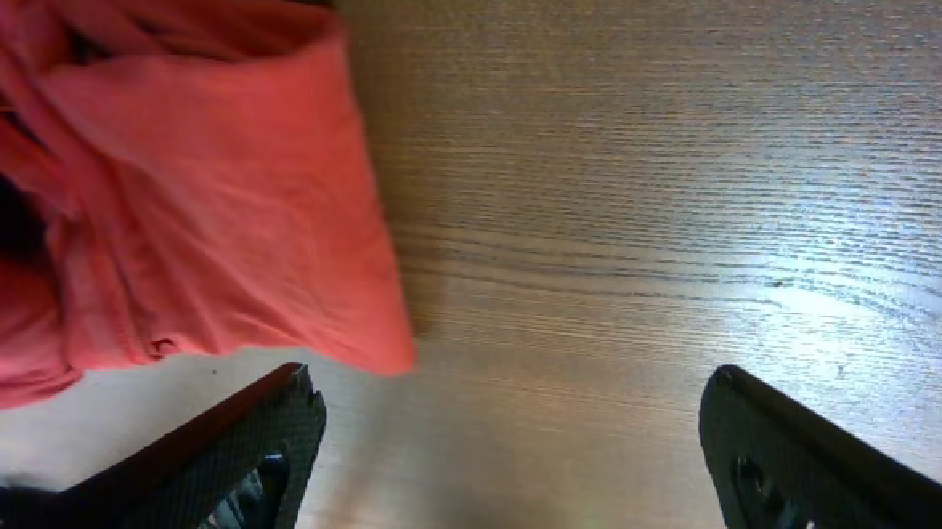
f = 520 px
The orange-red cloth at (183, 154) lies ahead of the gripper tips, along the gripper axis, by 100 mm.
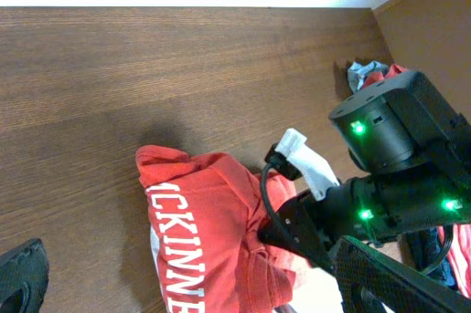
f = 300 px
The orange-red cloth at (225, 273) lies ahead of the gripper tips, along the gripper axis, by 184 mm.
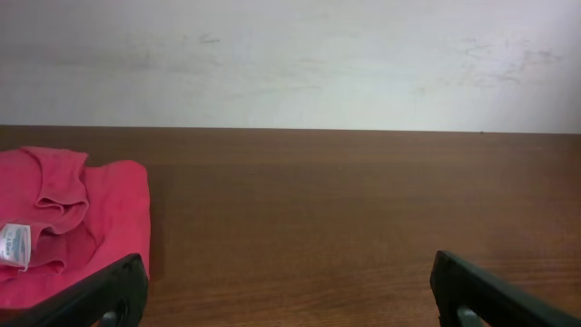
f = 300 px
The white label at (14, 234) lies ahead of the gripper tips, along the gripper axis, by 130 mm.
